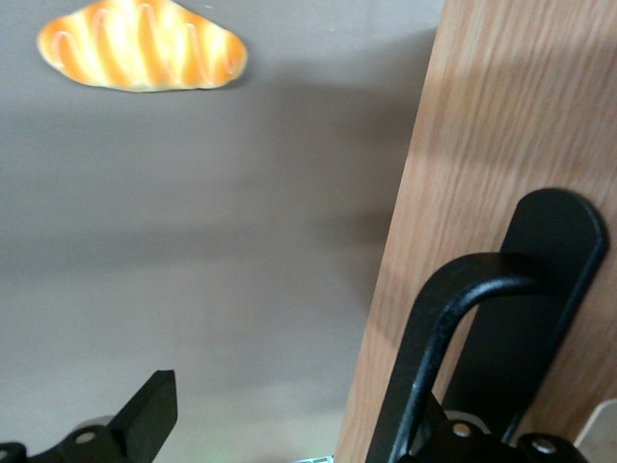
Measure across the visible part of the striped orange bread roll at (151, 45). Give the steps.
Real span: about 13.7 cm
Edges: (37, 45), (245, 45)
Span in the image = 245 - 37 = 208 px
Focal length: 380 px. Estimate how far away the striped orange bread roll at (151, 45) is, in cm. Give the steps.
Distance from the camera = focal length * real span / span in the image = 380 * 13.7 / 208 = 25.0 cm
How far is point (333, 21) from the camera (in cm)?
30.1
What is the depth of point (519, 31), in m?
0.121
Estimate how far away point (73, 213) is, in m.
0.321
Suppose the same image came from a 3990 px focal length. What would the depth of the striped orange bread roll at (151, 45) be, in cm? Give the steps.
Distance from the camera = focal length * real span / span in the image = 3990 * 13.7 / 208 = 262.8 cm
